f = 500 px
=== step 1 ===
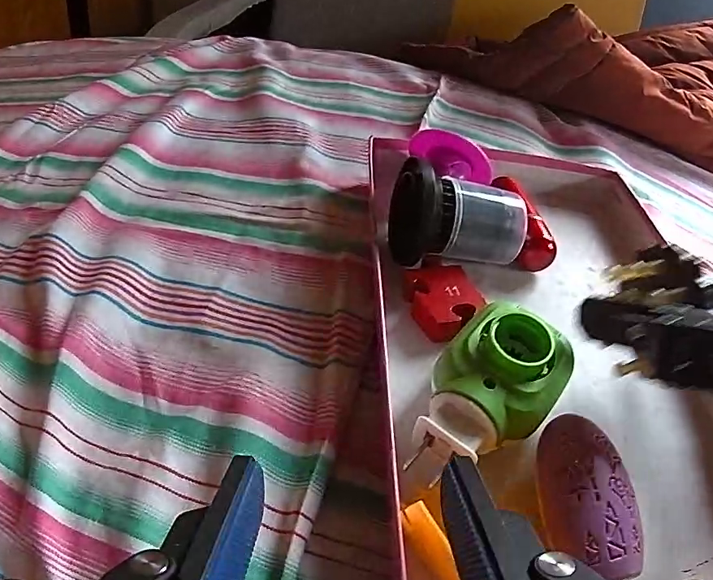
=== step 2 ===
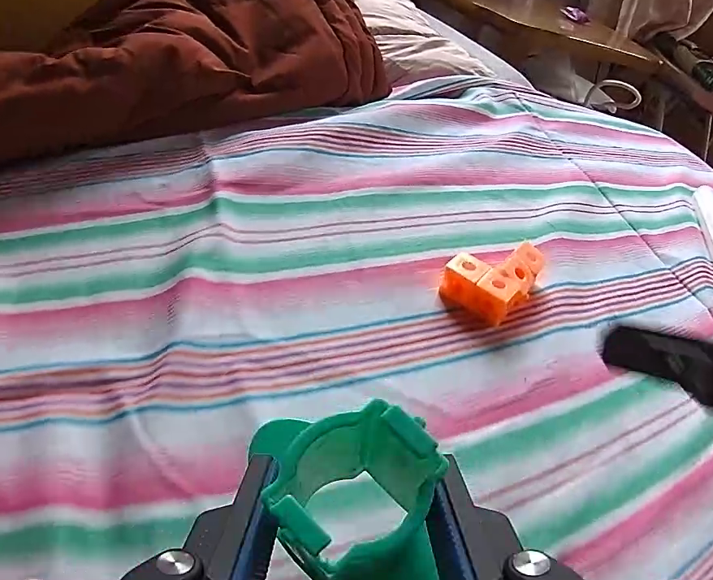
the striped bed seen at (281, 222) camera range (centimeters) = 28.9
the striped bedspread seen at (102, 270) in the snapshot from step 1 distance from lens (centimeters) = 24.8
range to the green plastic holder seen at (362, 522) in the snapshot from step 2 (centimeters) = 17.5
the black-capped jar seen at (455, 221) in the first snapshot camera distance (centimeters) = 24.3
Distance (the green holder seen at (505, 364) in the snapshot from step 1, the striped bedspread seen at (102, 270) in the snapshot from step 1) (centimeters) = 20.9
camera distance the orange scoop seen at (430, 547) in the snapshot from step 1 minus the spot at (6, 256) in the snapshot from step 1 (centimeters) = -11.3
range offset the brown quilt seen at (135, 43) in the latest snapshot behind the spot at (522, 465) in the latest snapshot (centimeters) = 10.0
